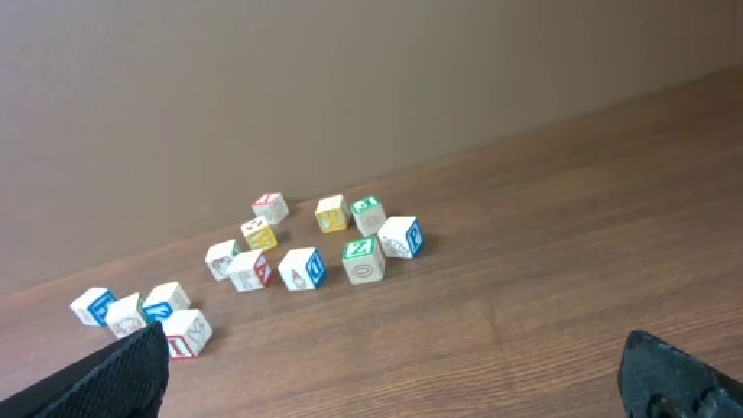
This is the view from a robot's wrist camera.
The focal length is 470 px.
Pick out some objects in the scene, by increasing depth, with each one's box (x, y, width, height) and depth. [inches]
red and white block: [162, 310, 50, 50]; 16.0 in
green and white block: [343, 236, 42, 49]; 16.7 in
blue and white block: [377, 217, 48, 42]; 17.2 in
blue and white block: [278, 247, 49, 44]; 17.3 in
blue and white block: [142, 282, 49, 41]; 18.1 in
red and white block: [227, 249, 46, 43]; 18.4 in
blue and white block: [71, 288, 45, 39]; 19.7 in
green and white block: [351, 195, 36, 41]; 19.7 in
green and white block: [205, 239, 36, 42]; 20.0 in
yellow and white block: [315, 195, 36, 38]; 20.9 in
yellow and white block: [241, 217, 37, 33]; 21.1 in
red and white block: [252, 192, 37, 34]; 23.4 in

